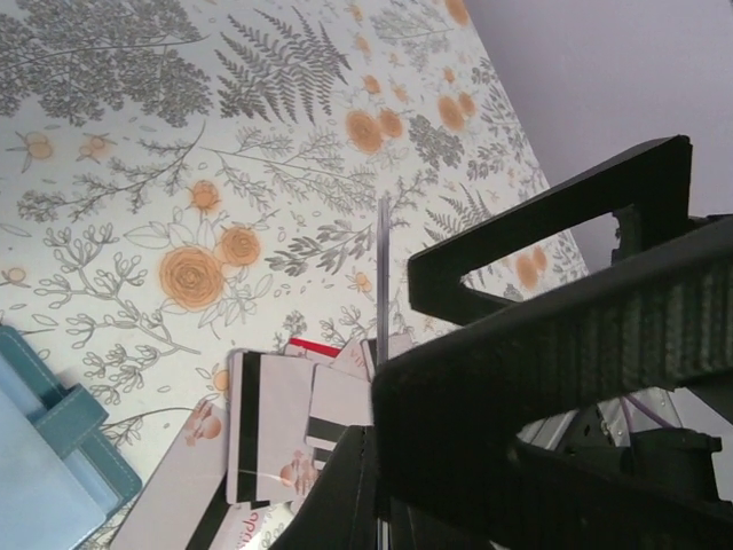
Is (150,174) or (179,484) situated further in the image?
(150,174)

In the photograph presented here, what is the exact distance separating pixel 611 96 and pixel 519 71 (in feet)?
0.417

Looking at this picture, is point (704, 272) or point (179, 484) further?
point (179, 484)

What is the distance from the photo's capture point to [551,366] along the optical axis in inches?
1.80

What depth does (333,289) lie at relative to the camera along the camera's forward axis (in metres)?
0.373

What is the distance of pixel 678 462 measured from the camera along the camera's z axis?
1.306ft

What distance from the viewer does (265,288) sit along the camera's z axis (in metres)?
0.335

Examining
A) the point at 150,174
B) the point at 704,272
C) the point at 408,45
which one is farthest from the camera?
the point at 408,45

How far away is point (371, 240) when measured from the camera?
41.3cm

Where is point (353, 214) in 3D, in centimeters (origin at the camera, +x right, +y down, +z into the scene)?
(-1.1, -4.9, 40.7)

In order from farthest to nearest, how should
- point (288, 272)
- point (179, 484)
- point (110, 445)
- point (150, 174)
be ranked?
point (288, 272)
point (150, 174)
point (179, 484)
point (110, 445)

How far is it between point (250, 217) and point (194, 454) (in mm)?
155

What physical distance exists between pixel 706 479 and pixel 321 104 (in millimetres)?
431

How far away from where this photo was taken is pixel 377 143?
44.8cm

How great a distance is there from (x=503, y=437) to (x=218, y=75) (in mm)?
365

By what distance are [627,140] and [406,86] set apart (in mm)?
322

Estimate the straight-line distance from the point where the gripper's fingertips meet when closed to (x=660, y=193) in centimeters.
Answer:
9.3

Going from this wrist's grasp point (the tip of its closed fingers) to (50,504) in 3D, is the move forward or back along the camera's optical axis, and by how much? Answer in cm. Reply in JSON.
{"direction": "forward", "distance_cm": 12.2}

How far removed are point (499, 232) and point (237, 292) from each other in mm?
228

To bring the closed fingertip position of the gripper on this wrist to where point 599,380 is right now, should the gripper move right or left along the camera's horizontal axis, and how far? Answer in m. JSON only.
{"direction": "right", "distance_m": 0.018}

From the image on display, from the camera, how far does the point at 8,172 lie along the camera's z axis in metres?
0.254

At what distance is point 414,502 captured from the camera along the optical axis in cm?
5.4

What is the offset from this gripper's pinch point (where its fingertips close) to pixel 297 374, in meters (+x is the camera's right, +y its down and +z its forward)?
(-0.049, 0.031, 0.234)

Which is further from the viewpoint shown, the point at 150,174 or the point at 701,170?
the point at 701,170

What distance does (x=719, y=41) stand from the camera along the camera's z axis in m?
0.533

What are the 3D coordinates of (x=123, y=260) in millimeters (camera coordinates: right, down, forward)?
(-137, -8, 280)

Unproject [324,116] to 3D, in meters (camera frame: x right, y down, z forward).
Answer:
(-0.035, -0.132, 0.414)
